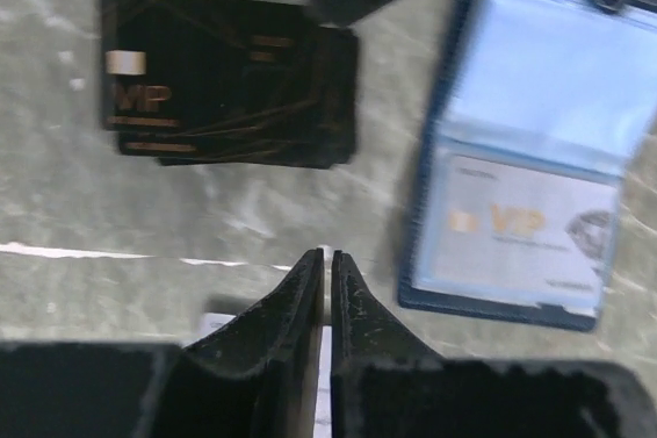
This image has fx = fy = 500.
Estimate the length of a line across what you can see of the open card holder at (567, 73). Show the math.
Actual size ≈ 9.9 cm
Opposite edges: (429, 104), (632, 157)
Size in the image = √((632 - 429)² + (157 - 104)²) = 210 px
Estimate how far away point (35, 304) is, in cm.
21.1
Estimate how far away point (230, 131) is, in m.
0.20
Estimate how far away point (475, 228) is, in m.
0.22
